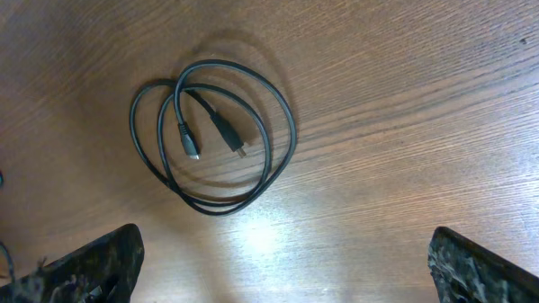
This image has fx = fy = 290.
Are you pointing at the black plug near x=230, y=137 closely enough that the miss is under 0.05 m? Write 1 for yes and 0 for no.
0
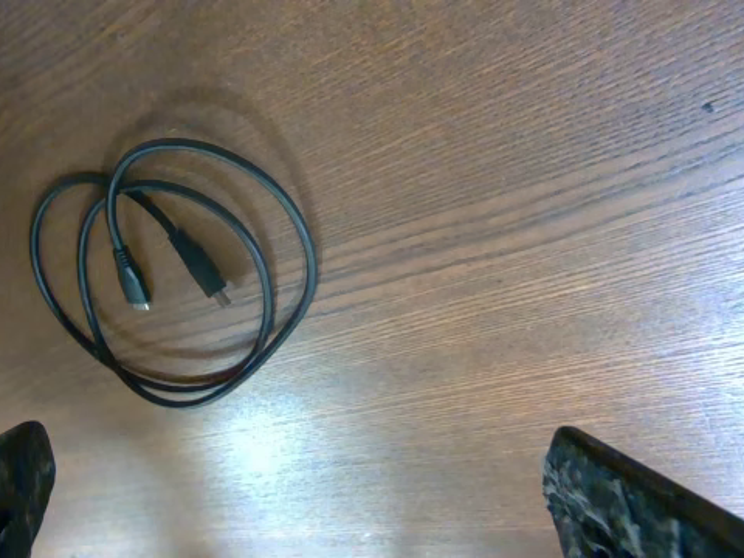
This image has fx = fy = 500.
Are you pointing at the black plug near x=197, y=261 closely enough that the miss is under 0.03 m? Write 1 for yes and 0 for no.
0
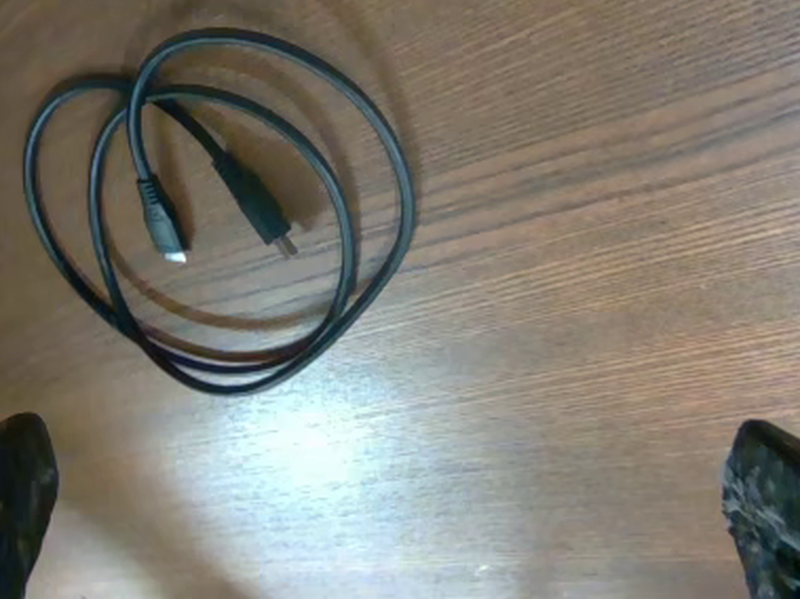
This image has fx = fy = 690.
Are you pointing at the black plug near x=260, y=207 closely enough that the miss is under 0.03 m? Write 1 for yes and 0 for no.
0
